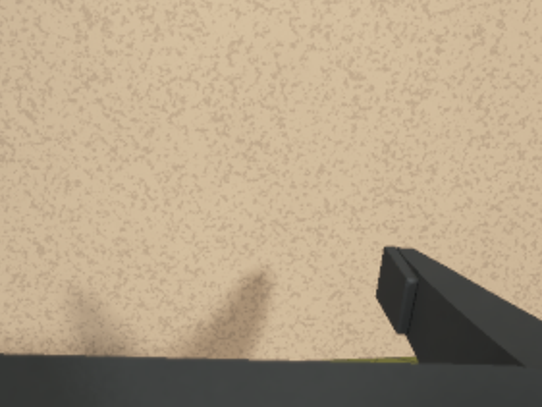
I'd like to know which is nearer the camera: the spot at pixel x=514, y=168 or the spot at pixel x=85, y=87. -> The spot at pixel x=85, y=87
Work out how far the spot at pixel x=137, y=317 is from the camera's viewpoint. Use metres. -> ~0.193 meters
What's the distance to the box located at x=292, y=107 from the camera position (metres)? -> ~0.177 meters
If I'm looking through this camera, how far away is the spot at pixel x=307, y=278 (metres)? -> ~0.198 meters
